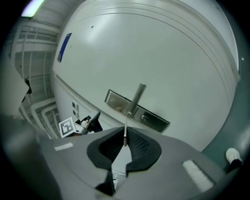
Q1. Depth of the white door at x=156, y=58 from the viewer? (in inches) Reply in plain English.
A1. The white door at x=156, y=58 is at a depth of 7.2 inches.

Q2. Depth of the spot at pixel x=119, y=72 from the viewer? (in inches) Reply in plain English.
A2. The spot at pixel x=119, y=72 is at a depth of 9.1 inches.

Q3. Depth of the spot at pixel x=108, y=101 from the viewer? (in inches) Reply in plain English.
A3. The spot at pixel x=108, y=101 is at a depth of 10.8 inches.

Q4. Depth of the spot at pixel x=147, y=91 from the viewer? (in inches) Reply in plain English.
A4. The spot at pixel x=147, y=91 is at a depth of 8.8 inches.

Q5. Depth of the spot at pixel x=105, y=123 from the viewer? (in inches) Reply in plain English.
A5. The spot at pixel x=105, y=123 is at a depth of 16.2 inches.

Q6. Depth of the spot at pixel x=88, y=121 from the viewer? (in inches) Reply in plain English.
A6. The spot at pixel x=88, y=121 is at a depth of 8.4 inches.

Q7. farther from camera: the spot at pixel x=132, y=123 or the spot at pixel x=159, y=85? Reply in plain English.
A7. Of the spot at pixel x=132, y=123 and the spot at pixel x=159, y=85, the one with the larger depth is the spot at pixel x=132, y=123.

